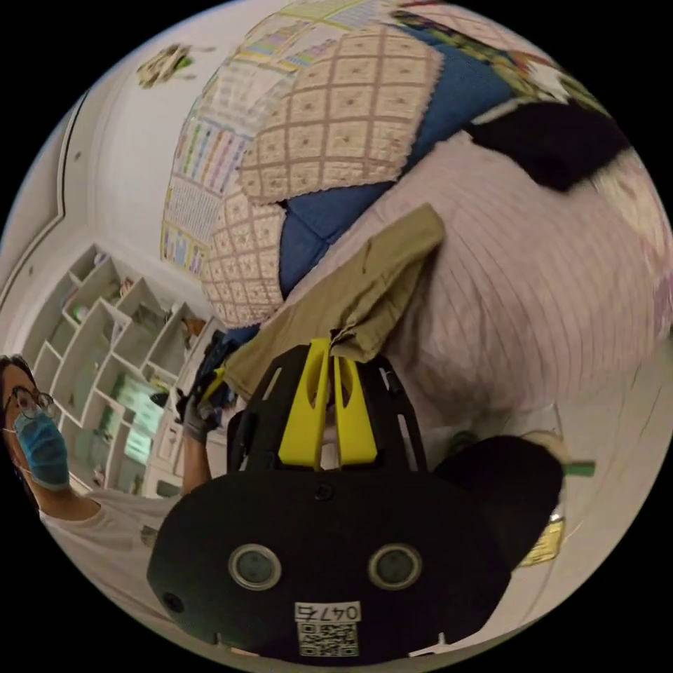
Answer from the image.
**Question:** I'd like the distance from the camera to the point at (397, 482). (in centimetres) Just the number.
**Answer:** 4.7

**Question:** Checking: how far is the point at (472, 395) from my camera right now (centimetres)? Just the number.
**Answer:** 17.8

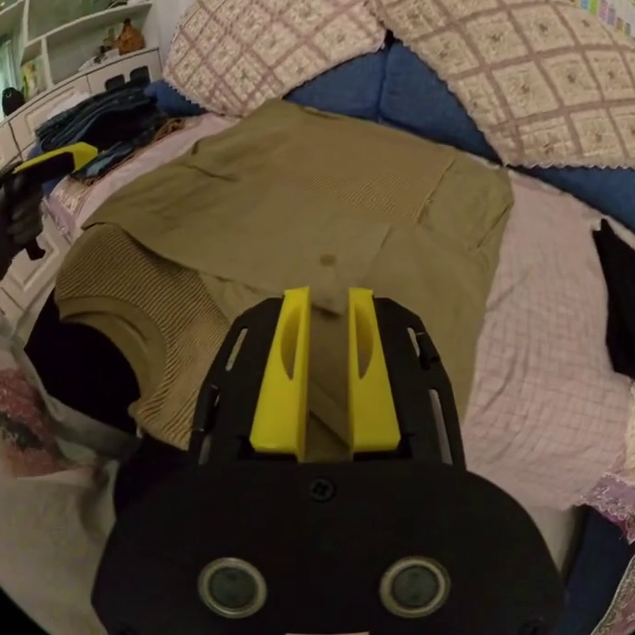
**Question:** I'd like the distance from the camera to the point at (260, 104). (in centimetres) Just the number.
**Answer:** 68.2

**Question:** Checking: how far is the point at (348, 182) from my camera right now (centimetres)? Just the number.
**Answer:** 43.8

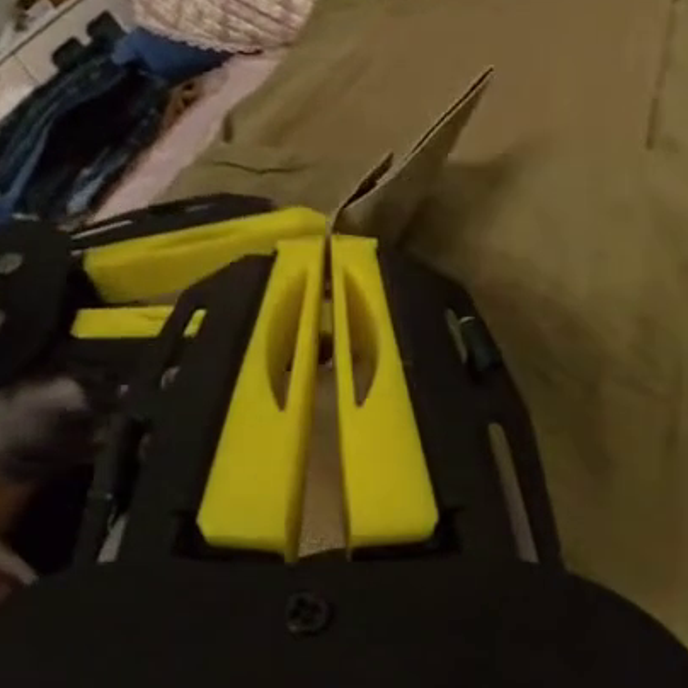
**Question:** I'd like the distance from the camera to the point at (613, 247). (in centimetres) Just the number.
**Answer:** 27.2

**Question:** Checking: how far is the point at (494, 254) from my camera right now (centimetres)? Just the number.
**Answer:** 32.4

